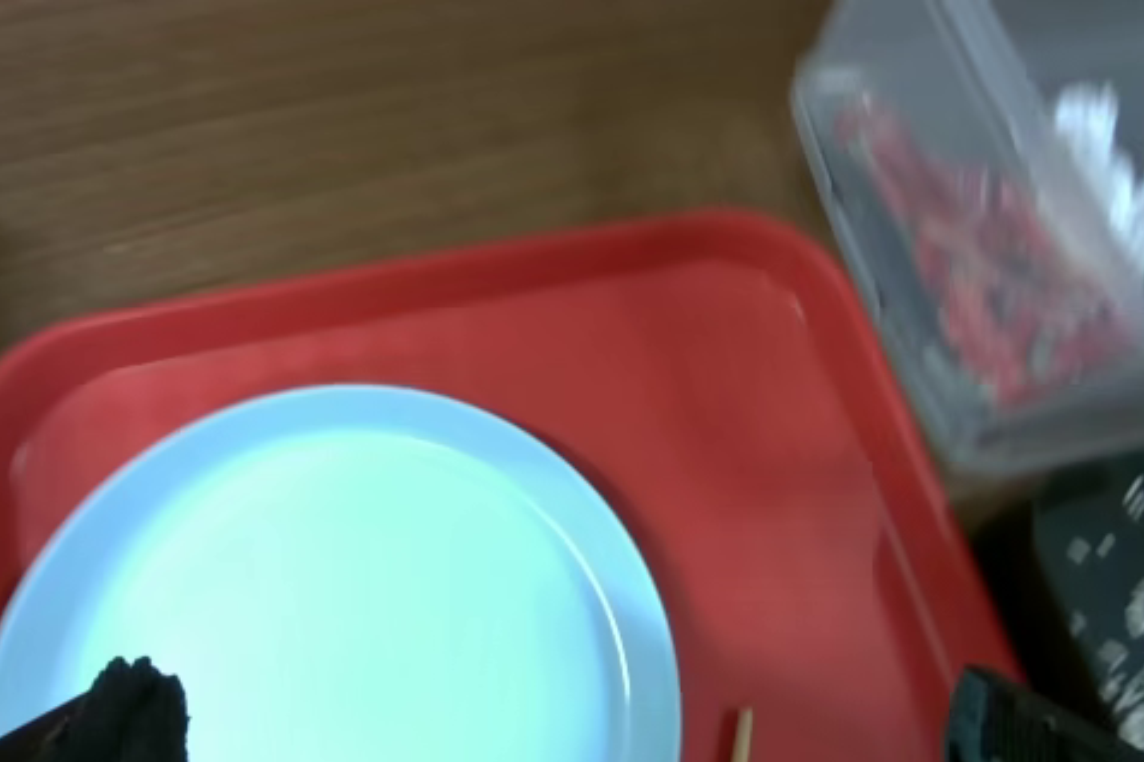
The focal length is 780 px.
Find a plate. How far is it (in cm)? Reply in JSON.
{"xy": [328, 628], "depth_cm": 22.7}
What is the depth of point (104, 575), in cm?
21.8
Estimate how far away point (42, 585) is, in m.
0.215
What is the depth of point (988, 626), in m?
0.240
